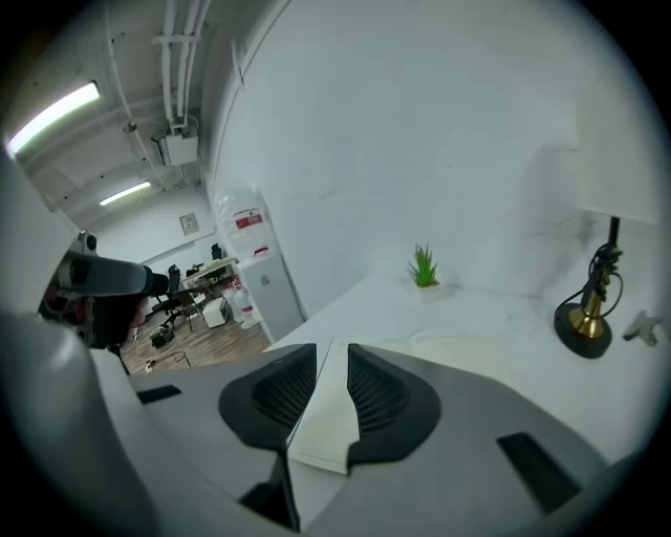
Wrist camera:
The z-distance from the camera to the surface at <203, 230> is 4.10 m.
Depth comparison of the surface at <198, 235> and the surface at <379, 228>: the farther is the surface at <198, 235>.
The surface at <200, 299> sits 2.01 m from the camera.
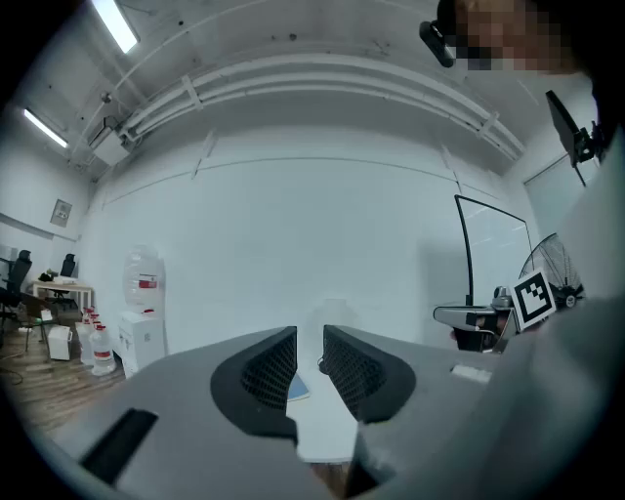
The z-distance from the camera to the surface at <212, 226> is 0.99 m.
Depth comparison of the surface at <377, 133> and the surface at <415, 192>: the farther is the surface at <377, 133>.
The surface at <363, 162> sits 1.11 m from the camera.
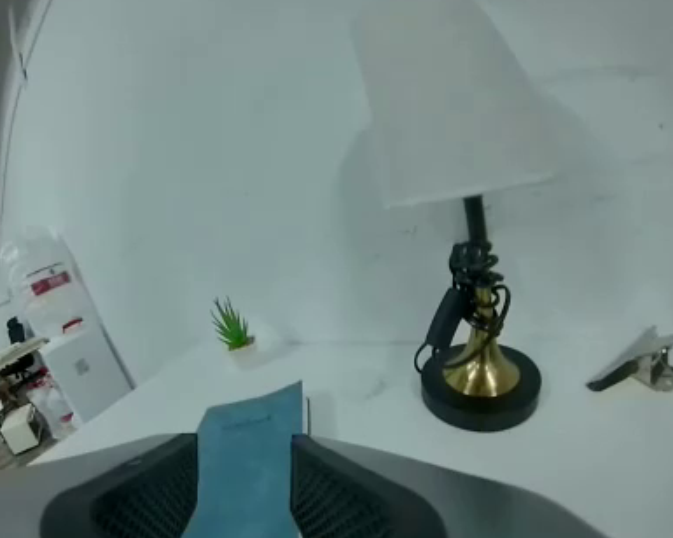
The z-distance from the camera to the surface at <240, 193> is 0.43 m.
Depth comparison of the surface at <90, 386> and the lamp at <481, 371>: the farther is the surface at <90, 386>.
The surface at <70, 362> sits 0.66 m from the camera.
